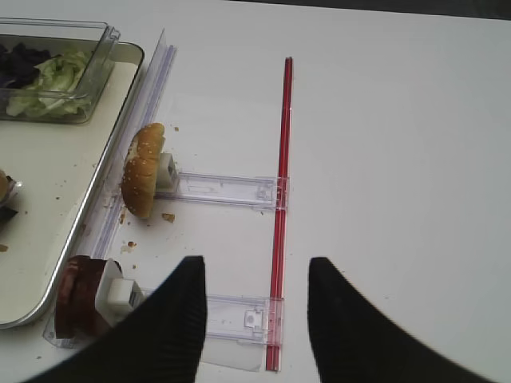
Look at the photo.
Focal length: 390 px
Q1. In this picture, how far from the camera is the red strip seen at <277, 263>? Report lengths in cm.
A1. 36.2 cm

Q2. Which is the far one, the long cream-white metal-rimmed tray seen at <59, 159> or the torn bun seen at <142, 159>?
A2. the long cream-white metal-rimmed tray

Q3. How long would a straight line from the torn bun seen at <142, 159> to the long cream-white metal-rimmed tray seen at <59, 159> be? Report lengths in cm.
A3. 14.5 cm

